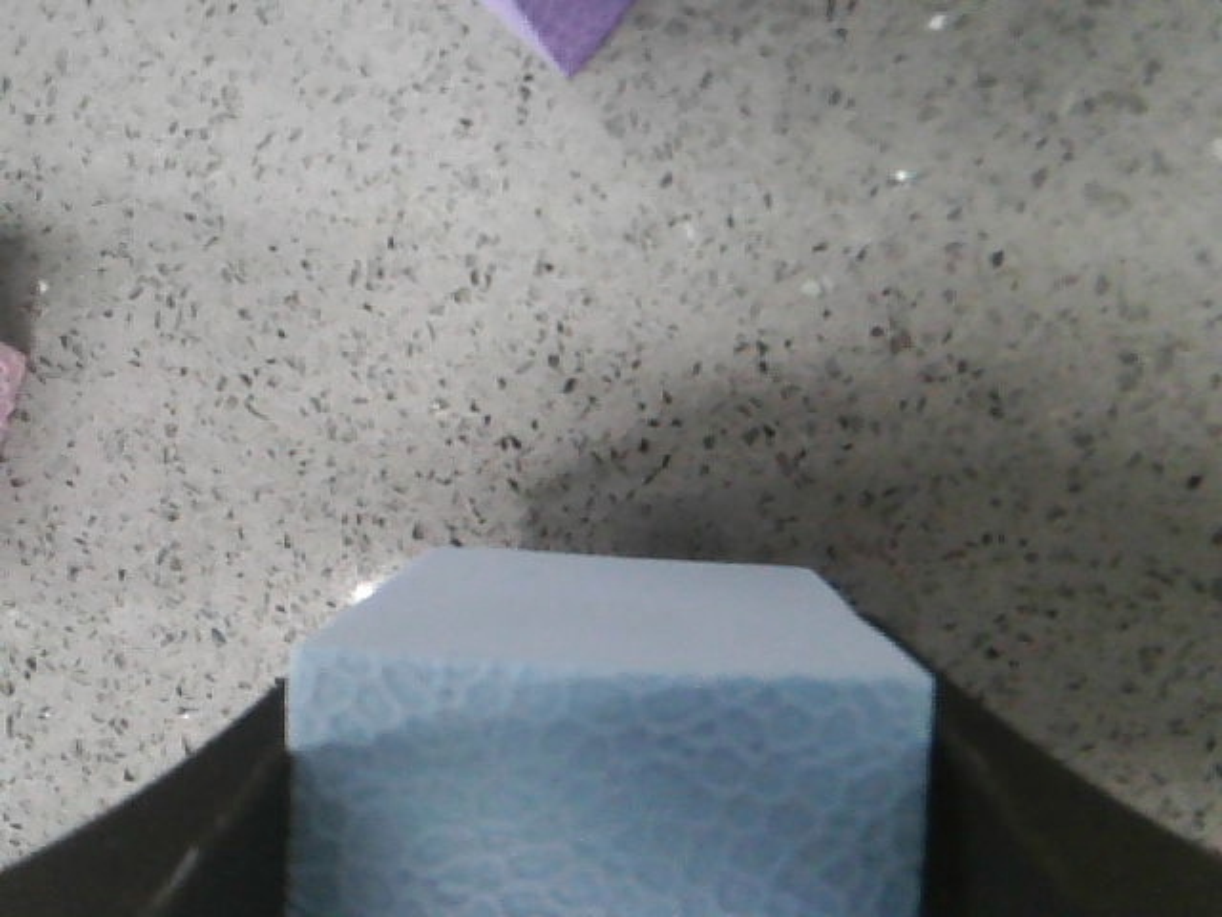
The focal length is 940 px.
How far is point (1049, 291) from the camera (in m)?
0.151
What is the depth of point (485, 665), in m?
0.093
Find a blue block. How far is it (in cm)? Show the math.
Location: (531, 734)
Edges: (289, 732), (928, 732)
Size in the image = 928 - 289 = 639 px
True size ≈ 5.9 cm
Depth = focal length * true size / size in the image = 940 * 5.9 / 639 = 8.7 cm
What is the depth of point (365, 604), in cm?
11.2
